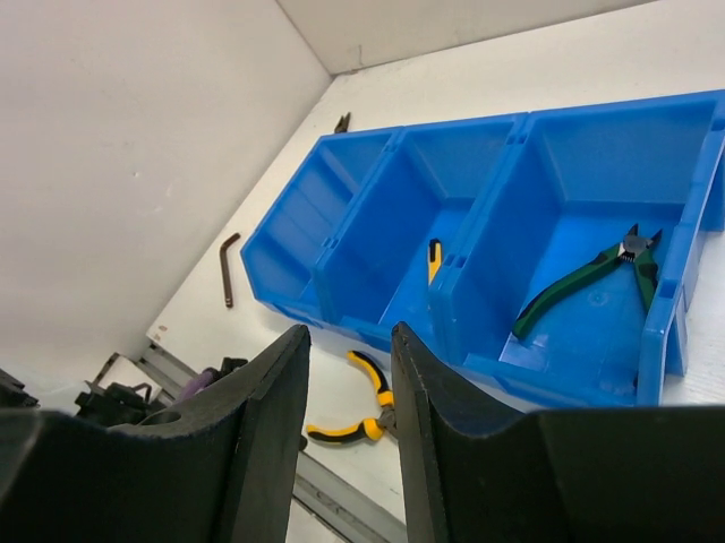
How far does the glossy blue plastic tray at <525, 195> sit to either side of the jaws? Report lengths in centimeters. 15.1 cm to the right
From the wrist camera, does the dark green pliers at <632, 249> show up left or right of the gripper? Right
Is the glossy blue plastic tray at <525, 195> beyond where the jaws end up after a 40 cm advance along their pointing direction? No
Along the line the hand is pointing, how far ahead of the fingertips does the dark green pliers at <632, 249> lie? Report lengths in centimeters. 18.0 cm
